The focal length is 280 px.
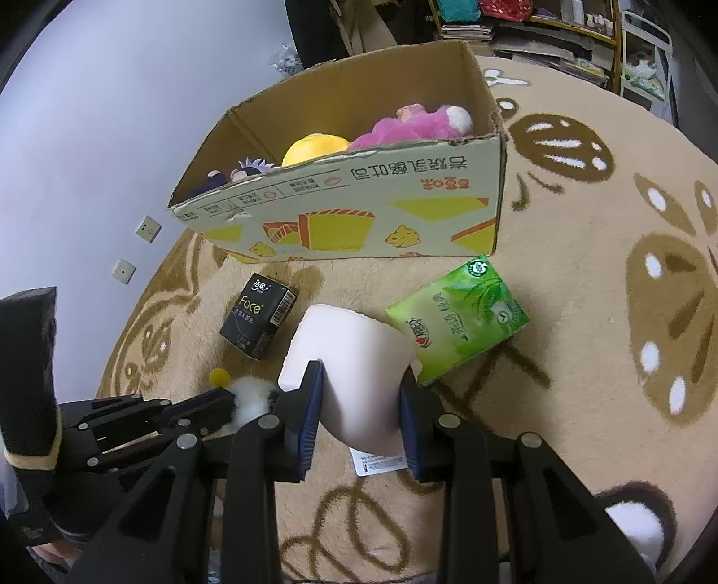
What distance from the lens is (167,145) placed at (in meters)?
0.75

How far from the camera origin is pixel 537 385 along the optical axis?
5.65 inches

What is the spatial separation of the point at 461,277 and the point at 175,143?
45.24 inches

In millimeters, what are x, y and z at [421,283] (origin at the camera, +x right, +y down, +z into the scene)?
(46, -11, 200)

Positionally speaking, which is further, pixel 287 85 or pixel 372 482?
pixel 287 85

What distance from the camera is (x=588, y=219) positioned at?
162mm

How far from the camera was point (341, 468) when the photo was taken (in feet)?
0.55

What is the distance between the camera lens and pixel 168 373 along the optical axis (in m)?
0.26

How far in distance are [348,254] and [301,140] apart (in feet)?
0.43

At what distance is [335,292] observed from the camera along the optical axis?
224 millimetres

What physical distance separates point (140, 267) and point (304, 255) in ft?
3.61

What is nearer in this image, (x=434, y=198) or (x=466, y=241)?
(x=434, y=198)

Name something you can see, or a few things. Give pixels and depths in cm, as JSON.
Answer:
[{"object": "open cardboard box", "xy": [359, 211], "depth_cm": 16.4}, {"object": "pink plush", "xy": [418, 125], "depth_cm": 14.0}, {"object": "green tissue pack", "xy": [457, 318], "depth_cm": 15.3}, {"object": "beige patterned carpet", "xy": [583, 315], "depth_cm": 14.4}, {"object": "white roll-cake plush", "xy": [354, 345], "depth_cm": 11.2}]

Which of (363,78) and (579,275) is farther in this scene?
(363,78)

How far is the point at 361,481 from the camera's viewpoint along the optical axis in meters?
0.16

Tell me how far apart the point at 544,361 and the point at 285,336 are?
19.8 centimetres

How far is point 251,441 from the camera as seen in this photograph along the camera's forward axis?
0.07 meters

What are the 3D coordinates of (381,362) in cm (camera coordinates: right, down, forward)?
(0.9, 2.5, 10.7)
